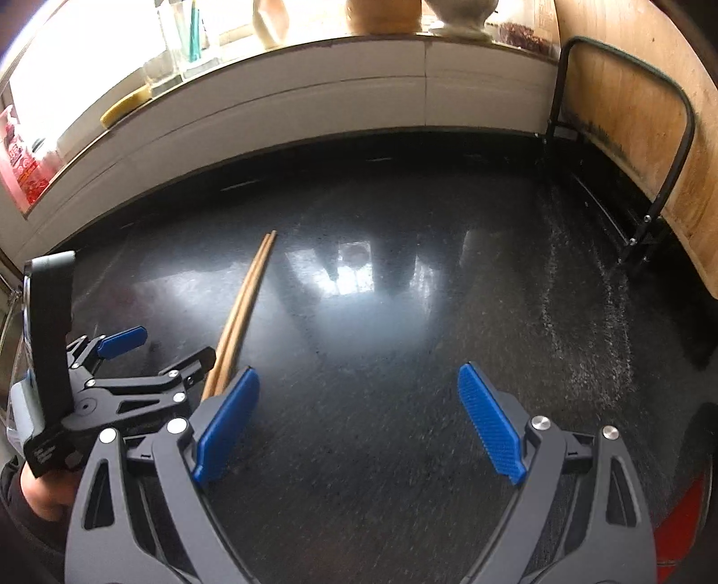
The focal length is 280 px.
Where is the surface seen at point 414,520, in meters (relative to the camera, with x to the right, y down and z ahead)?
(0.033, 0.139, 0.125)

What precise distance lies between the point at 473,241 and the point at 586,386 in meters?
0.17

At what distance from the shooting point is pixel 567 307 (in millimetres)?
196

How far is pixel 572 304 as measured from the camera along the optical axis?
0.20m

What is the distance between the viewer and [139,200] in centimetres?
32.9

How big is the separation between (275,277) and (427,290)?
134 millimetres

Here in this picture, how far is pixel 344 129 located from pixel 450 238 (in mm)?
207

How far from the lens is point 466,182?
30.3cm

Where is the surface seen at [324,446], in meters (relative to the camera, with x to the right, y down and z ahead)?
(-0.024, 0.099, 0.159)

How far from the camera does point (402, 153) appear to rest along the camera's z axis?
0.34 m

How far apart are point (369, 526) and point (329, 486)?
38 mm

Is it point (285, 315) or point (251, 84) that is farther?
point (251, 84)

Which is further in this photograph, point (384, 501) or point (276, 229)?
point (276, 229)

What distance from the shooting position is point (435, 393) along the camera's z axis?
17.3 cm

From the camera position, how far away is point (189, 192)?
339 mm

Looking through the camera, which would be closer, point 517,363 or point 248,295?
point 517,363

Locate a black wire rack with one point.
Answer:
(682,153)

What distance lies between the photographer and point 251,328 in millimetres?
214
